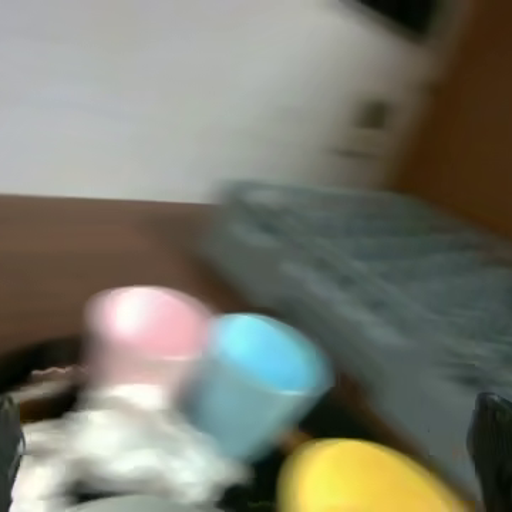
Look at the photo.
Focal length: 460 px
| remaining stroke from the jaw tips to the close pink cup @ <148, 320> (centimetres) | 21.2 |
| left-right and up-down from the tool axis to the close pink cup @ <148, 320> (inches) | left by 2.9, then down by 4.7 |
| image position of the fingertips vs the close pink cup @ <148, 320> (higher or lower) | lower |
